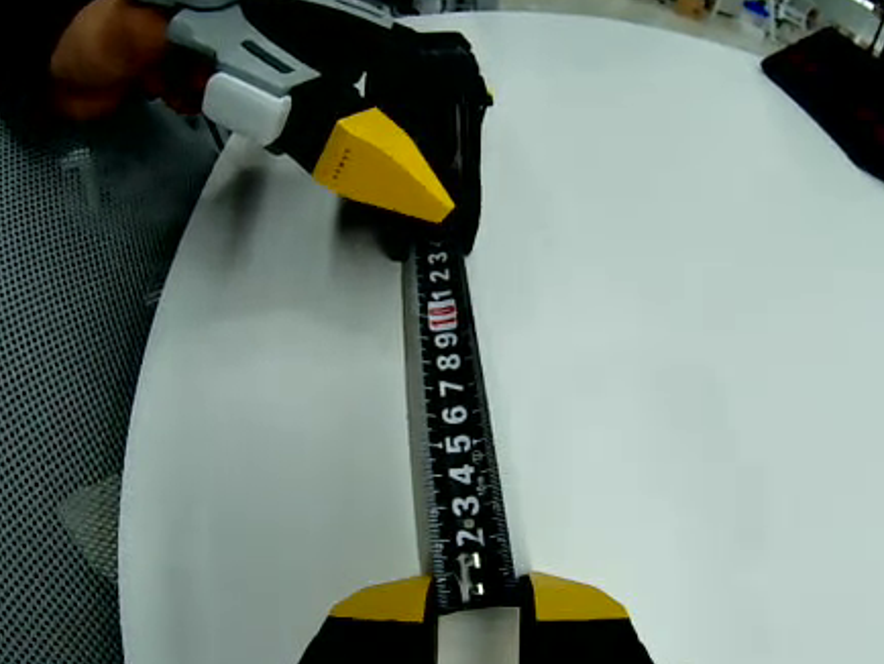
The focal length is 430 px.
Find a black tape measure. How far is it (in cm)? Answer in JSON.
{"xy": [471, 561], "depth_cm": 10.9}
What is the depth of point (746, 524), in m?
0.134
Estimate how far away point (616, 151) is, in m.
0.232
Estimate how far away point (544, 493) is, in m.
0.141
